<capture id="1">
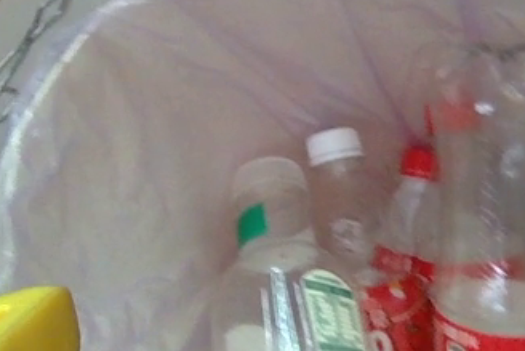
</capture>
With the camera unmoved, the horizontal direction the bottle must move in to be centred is left.
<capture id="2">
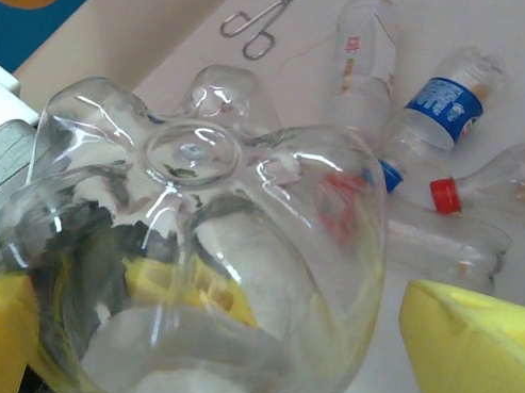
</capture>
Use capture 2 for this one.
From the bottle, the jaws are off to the left as seen in the photo.
